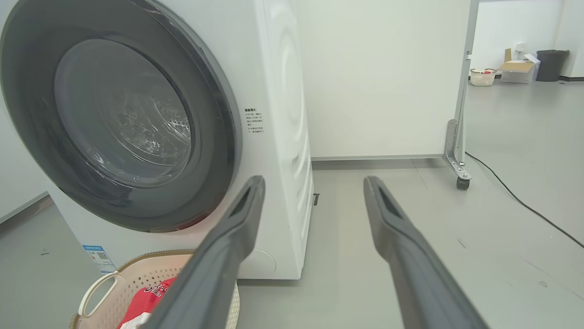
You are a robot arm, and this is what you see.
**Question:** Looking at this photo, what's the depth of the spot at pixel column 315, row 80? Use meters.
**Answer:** The camera is 1.046 m from the spot at pixel column 315, row 80.

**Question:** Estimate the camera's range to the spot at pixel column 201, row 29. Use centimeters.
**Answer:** About 43.3 cm.

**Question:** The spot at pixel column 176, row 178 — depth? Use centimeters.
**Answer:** Roughly 55.6 cm.

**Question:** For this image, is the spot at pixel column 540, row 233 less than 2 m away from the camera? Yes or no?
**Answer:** yes

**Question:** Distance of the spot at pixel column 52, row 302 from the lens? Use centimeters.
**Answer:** It's 74.0 cm away.

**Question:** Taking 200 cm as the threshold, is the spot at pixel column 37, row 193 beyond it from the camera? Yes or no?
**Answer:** no

